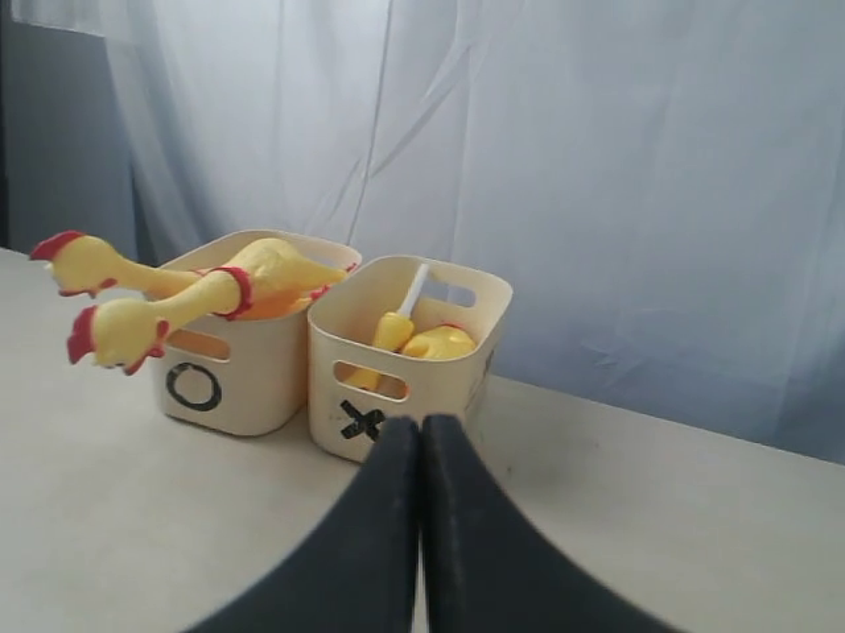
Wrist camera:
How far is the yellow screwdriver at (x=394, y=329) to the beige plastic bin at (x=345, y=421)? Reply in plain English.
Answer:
It's about 5.2 inches.
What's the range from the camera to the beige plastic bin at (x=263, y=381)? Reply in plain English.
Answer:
That's 25.7 inches.
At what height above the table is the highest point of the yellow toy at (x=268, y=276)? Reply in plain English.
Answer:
Its top is 8.3 inches up.
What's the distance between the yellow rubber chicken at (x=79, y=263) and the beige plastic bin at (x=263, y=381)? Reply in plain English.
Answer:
roughly 7.8 inches
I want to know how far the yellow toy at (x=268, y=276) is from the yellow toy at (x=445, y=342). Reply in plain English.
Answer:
It comes to 9.3 inches.
